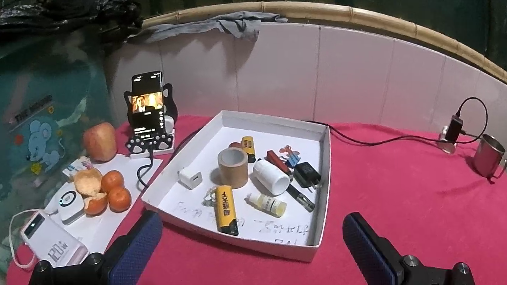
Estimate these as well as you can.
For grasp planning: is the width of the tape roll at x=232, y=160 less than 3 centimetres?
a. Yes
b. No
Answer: b.
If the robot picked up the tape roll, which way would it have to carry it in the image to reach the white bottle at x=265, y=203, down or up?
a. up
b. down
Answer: b.
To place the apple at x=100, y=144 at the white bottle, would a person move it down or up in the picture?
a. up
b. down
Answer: b.
